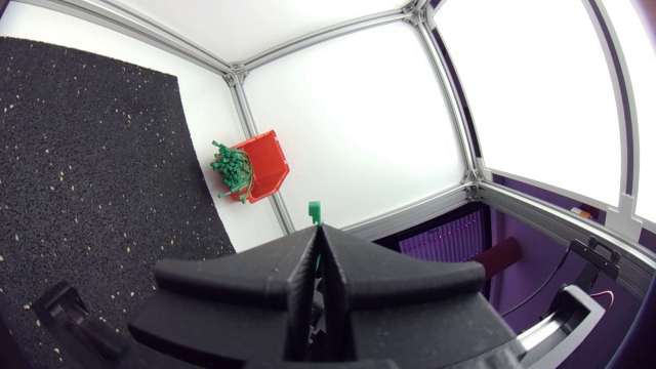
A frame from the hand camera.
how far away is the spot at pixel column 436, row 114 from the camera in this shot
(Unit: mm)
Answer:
The spot at pixel column 436, row 114 sits about 769 mm away.
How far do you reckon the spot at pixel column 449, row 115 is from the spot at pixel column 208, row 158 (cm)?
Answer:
Close to 81.7 cm.
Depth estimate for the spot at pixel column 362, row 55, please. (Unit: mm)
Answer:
The spot at pixel column 362, row 55 sits about 765 mm away.
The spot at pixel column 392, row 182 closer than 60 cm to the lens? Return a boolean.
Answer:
False
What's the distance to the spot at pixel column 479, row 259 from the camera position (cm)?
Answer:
Somewhere near 197.7 cm.
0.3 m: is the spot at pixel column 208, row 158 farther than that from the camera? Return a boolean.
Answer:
True
